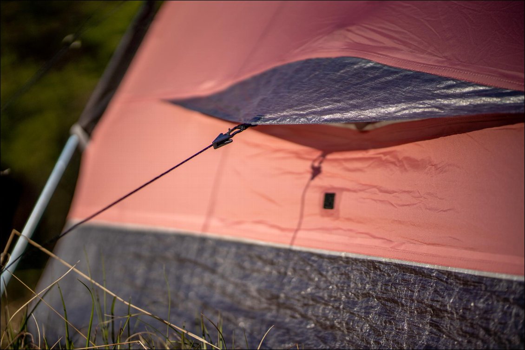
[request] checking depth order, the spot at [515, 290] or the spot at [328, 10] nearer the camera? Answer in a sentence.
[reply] Pretty sure it's the spot at [515, 290].
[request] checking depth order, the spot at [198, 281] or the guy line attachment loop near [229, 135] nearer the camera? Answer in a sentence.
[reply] Pretty sure it's the guy line attachment loop near [229, 135].
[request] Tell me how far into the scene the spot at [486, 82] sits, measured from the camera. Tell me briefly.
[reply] Roughly 87.3 cm from the viewpoint.
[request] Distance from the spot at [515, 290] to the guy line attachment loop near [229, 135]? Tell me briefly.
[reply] Around 50.3 cm.
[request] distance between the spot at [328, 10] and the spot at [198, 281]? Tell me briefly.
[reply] Around 62.0 cm.
